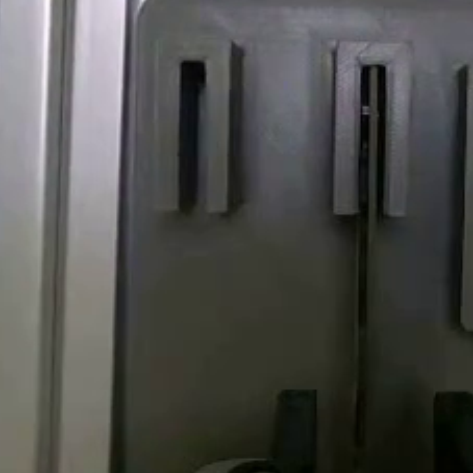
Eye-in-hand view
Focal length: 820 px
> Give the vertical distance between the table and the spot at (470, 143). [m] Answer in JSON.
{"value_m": 0.018}
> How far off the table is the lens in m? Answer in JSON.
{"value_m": 0.194}
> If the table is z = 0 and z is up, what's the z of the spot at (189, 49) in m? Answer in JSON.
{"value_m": 0.029}
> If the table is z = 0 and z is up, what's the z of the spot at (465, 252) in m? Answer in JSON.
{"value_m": 0.017}
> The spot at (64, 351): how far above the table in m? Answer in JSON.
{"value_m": 0.000}
